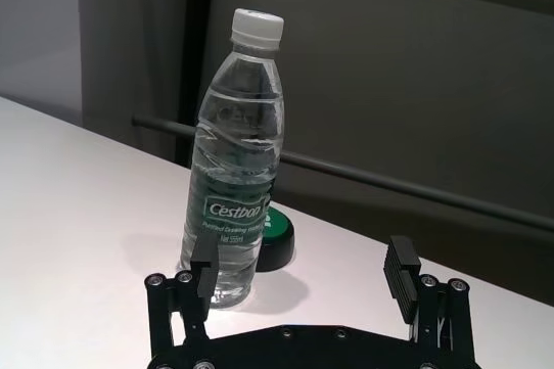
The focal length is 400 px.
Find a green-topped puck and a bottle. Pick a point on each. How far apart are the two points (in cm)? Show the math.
Green-topped puck: pixel (277, 248), depth: about 39.3 cm
Bottle: pixel (238, 138), depth: about 26.7 cm
Difference across the image: about 9.3 cm
Depth difference = 39.3 - 26.7 = 12.6 cm
Straight-line distance = sqrt(difference across the image^2 + depth difference^2) = sqrt(9.3^2 + 12.6^2) = 15.7 cm
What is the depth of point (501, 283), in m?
0.958
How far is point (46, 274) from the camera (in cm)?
33.0
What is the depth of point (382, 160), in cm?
90.4
